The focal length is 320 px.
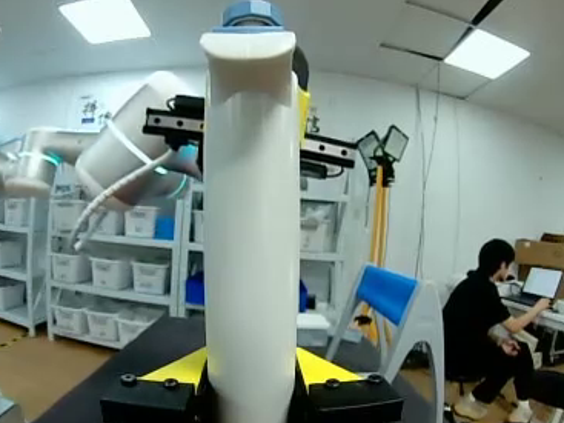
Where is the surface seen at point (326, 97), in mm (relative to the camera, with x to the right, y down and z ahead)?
(423, -1054, 2867)

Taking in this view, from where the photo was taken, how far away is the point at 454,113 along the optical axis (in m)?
2.948

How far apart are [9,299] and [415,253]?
3.876m

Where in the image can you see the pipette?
(249, 260)

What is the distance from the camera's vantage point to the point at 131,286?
2.330m

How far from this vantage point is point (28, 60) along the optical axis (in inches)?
91.28

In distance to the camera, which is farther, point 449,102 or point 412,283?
point 449,102

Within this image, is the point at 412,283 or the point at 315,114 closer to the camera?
the point at 412,283

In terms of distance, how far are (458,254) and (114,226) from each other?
3.078 metres

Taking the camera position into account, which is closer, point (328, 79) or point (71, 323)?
point (71, 323)

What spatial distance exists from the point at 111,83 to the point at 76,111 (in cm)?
47.3

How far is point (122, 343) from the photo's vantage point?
2085mm

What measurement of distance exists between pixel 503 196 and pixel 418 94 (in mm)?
1404

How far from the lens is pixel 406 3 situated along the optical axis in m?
1.755

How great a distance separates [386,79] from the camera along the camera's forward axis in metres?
2.883

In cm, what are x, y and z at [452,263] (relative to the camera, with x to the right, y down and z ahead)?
(166.6, 47.6, 281.4)

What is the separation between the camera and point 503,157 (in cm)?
294.5

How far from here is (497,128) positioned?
2.966 m
